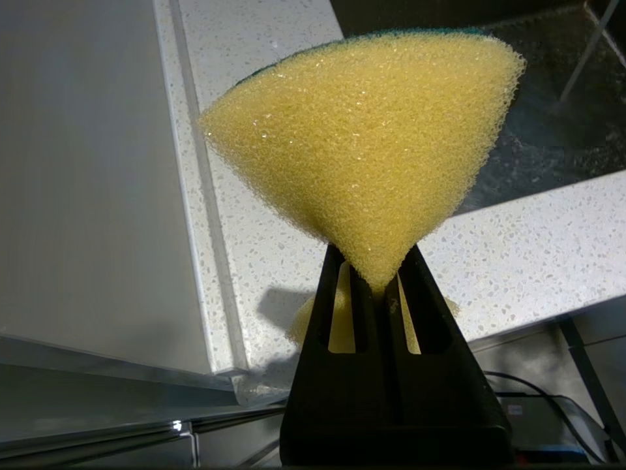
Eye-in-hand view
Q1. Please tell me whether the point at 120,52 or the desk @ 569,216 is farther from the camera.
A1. the desk @ 569,216

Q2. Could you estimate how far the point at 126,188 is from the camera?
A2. 8.6 inches

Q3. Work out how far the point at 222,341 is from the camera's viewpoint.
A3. 10.9 inches

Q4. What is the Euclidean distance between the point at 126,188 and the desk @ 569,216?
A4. 13.1 inches

